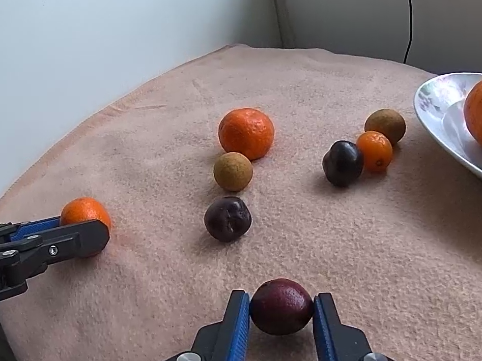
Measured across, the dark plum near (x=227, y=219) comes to 2.5 cm.
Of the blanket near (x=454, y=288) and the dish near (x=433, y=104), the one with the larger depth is the dish.
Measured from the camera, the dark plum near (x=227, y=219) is 16.1 cm away.
